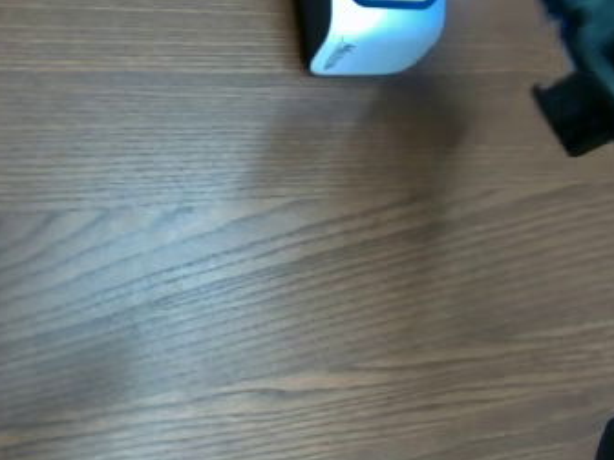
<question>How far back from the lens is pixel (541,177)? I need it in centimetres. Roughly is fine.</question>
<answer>~51 centimetres</answer>
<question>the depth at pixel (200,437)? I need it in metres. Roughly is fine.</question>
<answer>~0.37 metres</answer>
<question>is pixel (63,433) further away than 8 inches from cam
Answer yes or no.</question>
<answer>yes</answer>
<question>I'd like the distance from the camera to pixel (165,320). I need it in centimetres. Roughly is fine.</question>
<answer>~37 centimetres</answer>
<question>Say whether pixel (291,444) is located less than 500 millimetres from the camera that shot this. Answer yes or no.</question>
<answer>yes</answer>
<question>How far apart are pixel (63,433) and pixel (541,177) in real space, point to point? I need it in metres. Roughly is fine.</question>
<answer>~0.42 metres</answer>
